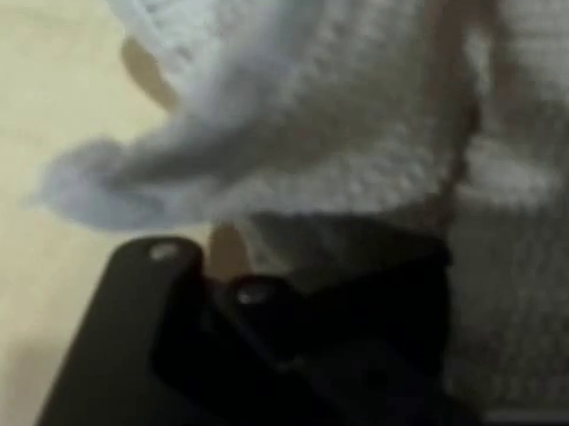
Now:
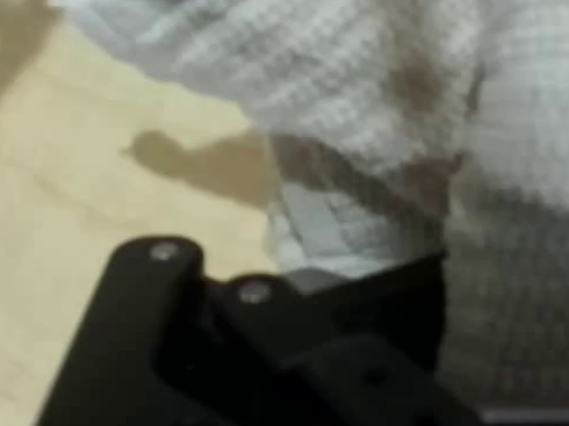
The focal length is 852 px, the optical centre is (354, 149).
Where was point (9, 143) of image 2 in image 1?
out of view
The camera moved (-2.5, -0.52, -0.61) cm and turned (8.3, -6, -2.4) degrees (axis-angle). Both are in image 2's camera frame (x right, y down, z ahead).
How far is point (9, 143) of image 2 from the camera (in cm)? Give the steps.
Match in image 1: out of view, so can't triangulate
Depth ≈ 18.3 cm
